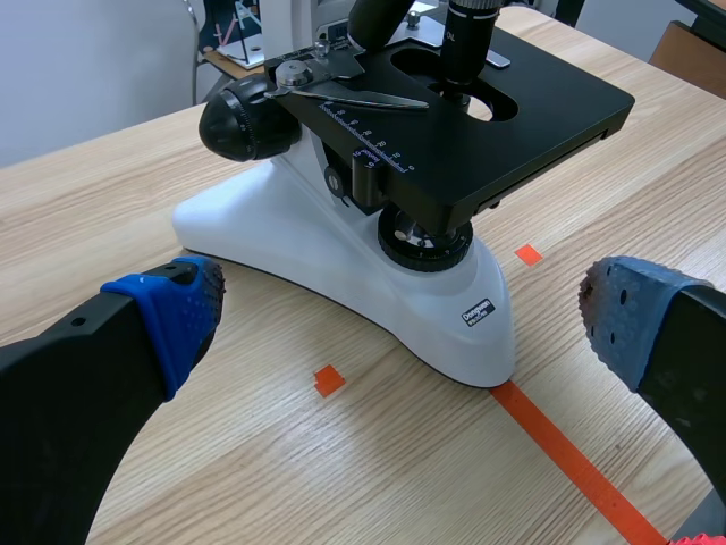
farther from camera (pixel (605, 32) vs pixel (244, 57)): pixel (605, 32)
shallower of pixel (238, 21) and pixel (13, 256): pixel (13, 256)
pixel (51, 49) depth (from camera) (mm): 1022
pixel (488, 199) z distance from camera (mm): 187
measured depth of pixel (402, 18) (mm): 230
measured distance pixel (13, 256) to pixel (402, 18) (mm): 381
